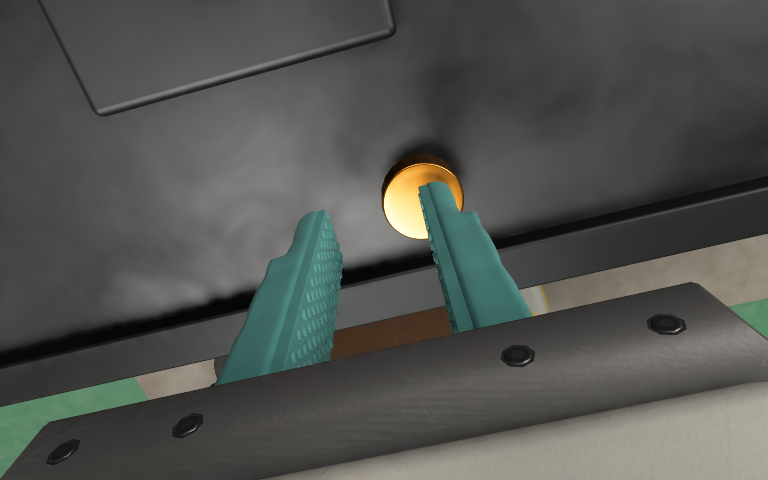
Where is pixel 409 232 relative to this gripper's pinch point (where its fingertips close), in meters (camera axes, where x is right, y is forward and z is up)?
(0.013, 0.026, -0.003)

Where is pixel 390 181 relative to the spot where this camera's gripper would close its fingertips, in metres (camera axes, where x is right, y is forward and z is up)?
(0.005, 0.016, 0.019)

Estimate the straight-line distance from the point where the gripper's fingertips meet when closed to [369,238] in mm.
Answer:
43

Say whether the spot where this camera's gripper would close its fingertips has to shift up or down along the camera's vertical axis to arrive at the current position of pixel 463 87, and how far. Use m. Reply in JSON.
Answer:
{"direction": "up", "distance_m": 0.059}

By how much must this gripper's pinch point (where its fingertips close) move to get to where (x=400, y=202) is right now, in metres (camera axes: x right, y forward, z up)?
(0.009, 0.020, 0.010)

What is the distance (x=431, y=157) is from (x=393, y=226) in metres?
0.04

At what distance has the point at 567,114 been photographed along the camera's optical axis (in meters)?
0.20

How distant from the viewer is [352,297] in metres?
0.23

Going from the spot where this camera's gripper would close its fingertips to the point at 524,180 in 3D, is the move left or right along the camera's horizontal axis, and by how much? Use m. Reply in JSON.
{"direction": "right", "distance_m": 0.067}

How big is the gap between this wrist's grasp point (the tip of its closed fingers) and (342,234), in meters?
0.04

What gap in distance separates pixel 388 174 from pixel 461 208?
0.04 m

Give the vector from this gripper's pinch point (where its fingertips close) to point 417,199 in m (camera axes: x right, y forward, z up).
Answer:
(0.016, 0.020, 0.012)

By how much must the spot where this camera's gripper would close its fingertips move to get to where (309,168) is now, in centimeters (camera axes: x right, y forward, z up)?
(-3.2, 2.7, 2.6)

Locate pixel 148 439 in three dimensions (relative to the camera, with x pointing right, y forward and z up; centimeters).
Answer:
(-3.5, 7.1, -3.0)

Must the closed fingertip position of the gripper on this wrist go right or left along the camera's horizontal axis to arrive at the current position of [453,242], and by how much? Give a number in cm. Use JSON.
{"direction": "right", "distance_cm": 2.1}

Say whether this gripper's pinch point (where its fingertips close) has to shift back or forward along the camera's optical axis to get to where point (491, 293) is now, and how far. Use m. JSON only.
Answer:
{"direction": "back", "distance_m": 0.084}

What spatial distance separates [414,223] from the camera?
0.689 ft

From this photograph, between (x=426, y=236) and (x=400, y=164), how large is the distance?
1.35 inches

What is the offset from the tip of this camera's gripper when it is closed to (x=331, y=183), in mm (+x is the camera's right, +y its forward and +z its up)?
(-22, 30, 20)

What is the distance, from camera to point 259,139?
0.21 m
